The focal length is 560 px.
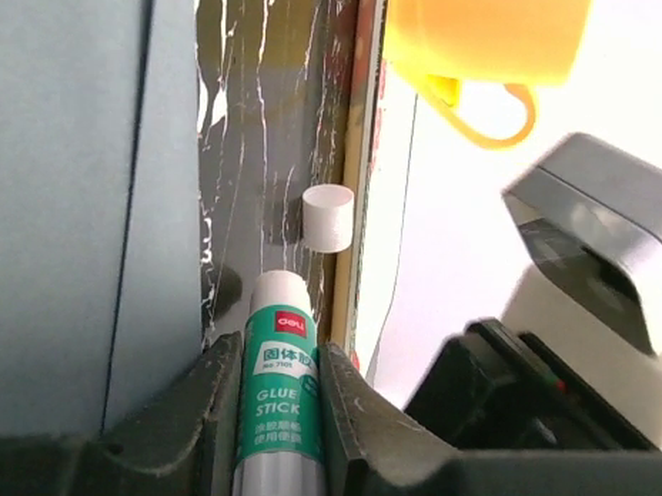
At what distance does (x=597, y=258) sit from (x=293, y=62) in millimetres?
111

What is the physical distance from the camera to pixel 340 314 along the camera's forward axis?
0.300m

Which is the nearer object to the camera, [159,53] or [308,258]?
[159,53]

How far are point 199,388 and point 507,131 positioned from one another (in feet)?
2.187

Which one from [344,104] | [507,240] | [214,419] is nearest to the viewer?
[214,419]

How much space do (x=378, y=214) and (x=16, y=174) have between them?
15.68 inches

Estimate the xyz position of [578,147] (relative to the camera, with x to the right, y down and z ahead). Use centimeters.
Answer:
(5.7, -2.3, 13.5)

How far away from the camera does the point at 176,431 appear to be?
3.22 inches

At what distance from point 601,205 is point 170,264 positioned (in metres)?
0.091

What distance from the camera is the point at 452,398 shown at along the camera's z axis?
154 mm

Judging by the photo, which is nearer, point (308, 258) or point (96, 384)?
point (96, 384)

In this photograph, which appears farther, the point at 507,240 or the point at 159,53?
the point at 507,240

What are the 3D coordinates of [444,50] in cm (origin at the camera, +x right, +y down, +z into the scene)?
(5.9, -10.4, 30.4)

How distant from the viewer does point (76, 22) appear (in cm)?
7.7

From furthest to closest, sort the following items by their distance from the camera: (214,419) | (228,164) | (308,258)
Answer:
(308,258), (228,164), (214,419)

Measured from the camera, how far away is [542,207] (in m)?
0.131

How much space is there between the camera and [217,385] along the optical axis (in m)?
0.106

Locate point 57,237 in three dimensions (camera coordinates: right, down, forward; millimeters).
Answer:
(-39, -2, 78)

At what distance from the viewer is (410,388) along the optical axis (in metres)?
0.804

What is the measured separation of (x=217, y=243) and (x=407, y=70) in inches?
9.05

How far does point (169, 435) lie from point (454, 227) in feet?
2.238

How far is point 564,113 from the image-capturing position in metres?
0.692

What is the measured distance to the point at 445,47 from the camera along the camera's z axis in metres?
0.302
